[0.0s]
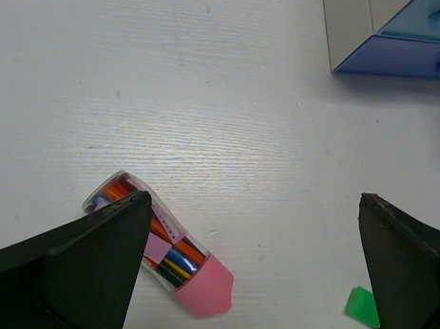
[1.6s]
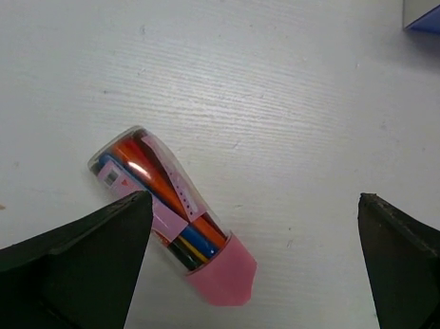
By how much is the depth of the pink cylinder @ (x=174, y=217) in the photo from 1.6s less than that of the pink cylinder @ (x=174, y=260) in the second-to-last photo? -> 0.046 m
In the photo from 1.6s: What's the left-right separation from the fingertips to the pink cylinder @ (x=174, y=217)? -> Left by 0.051 m
